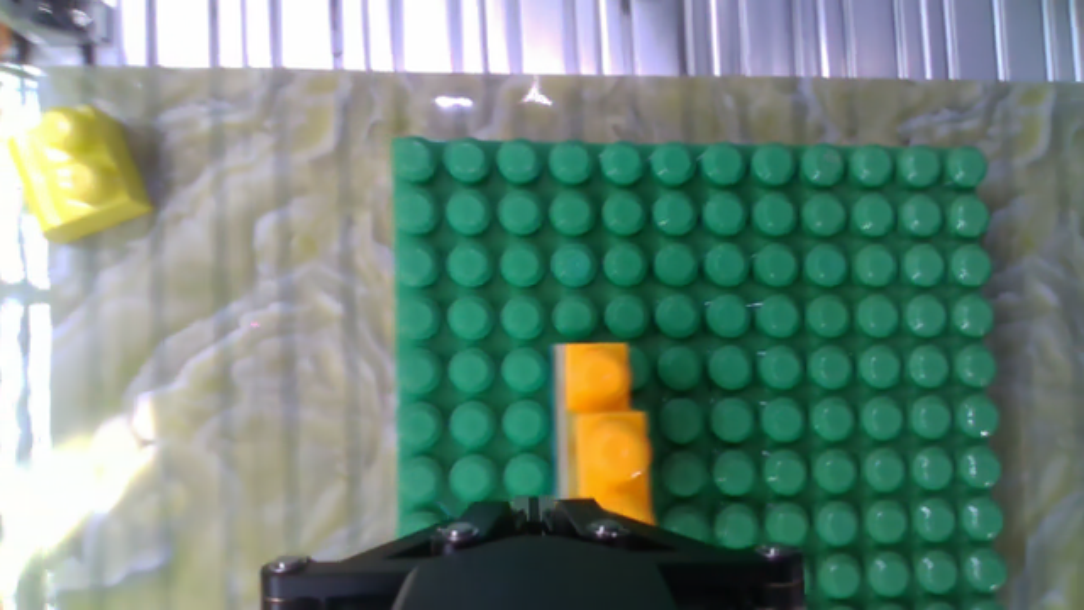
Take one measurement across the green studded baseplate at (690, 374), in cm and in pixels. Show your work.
Physical size ~ 37.2 cm
Opposite edges: (398, 370), (991, 379)
Size in pixels = sqrt((991 - 398)**2 + (379 - 370)**2) = 593 px
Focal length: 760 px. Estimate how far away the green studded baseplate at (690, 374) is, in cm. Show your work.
Distance from the camera = focal length * physical size / size in pixels = 760 * 37.2 / 593 = 47.7 cm
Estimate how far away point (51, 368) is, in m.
0.490
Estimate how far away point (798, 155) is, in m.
0.491
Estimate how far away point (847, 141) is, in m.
0.552
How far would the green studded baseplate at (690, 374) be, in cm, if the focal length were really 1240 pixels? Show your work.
Distance from the camera = focal length * physical size / size in pixels = 1240 * 37.2 / 593 = 77.8 cm
